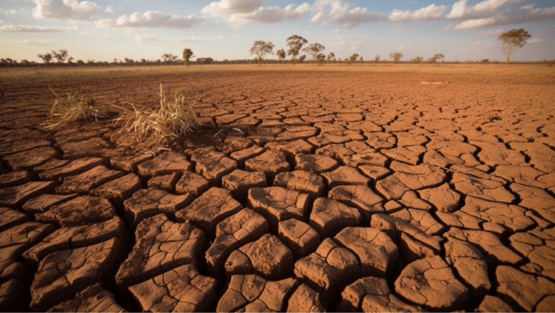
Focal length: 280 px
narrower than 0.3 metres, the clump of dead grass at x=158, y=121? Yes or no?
no
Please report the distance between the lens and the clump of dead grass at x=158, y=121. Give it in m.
1.58 metres
